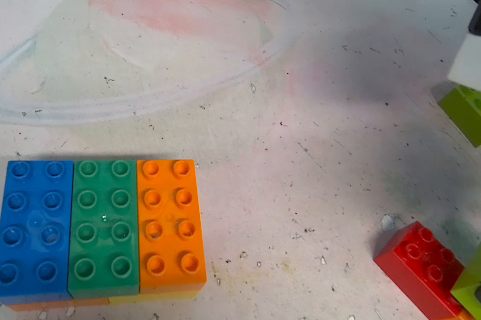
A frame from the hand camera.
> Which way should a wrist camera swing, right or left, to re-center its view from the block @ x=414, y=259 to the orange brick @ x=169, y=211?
left
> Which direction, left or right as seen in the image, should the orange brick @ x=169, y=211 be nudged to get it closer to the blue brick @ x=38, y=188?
left
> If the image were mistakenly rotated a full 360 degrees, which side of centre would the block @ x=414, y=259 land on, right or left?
right
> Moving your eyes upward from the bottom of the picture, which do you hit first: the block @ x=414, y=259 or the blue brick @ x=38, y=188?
the block
